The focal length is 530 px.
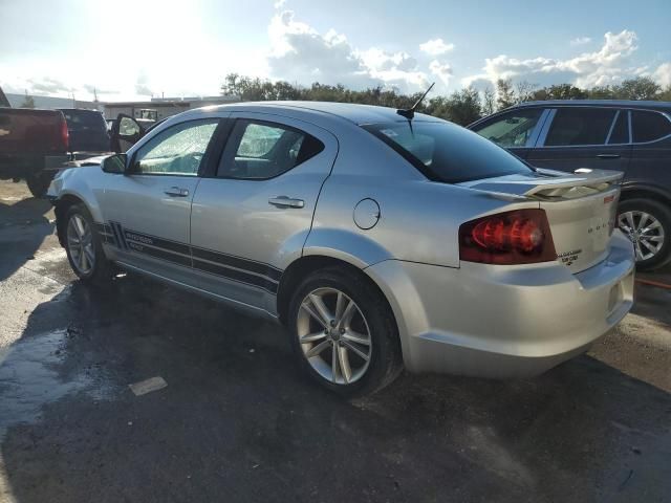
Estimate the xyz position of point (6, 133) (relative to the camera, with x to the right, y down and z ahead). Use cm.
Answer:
(-578, -208, 930)

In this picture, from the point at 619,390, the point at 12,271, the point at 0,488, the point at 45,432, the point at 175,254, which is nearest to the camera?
the point at 0,488

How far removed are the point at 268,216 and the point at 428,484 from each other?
66.7 inches

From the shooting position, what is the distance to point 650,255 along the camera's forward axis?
5566mm

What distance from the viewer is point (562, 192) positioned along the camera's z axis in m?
2.55

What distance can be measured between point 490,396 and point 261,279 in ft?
5.04

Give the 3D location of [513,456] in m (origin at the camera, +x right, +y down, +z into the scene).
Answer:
(0.85, 0.99, 2.54)

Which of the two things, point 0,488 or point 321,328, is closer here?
point 0,488

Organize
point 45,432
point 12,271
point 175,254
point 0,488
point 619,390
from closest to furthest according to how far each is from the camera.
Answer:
point 0,488 → point 45,432 → point 619,390 → point 175,254 → point 12,271

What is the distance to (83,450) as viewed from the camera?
8.29 ft

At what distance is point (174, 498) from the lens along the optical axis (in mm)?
2227

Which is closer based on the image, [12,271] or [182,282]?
[182,282]

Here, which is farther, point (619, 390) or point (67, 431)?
point (619, 390)

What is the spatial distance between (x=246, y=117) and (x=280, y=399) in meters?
1.85

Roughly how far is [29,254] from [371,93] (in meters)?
48.8

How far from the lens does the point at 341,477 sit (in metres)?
2.38

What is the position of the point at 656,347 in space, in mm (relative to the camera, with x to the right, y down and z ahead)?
(2306, 688, 3791)

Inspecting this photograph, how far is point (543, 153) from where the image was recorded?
5852 millimetres

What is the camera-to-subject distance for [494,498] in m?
2.26

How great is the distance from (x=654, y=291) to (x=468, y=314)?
351 centimetres

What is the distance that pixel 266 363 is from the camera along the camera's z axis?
11.4ft

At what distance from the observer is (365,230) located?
2.74m

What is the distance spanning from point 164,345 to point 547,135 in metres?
4.60
